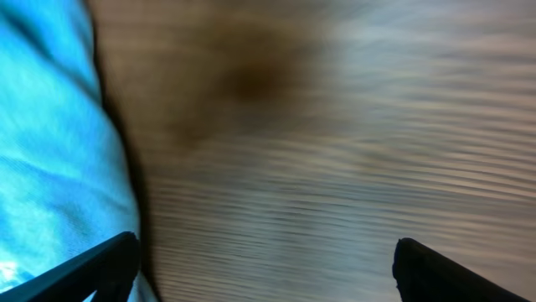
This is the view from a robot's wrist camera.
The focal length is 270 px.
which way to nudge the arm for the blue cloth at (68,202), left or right Left.
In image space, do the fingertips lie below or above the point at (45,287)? Above.
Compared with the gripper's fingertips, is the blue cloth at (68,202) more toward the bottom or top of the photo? Top.
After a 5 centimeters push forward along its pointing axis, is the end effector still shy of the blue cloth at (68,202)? no
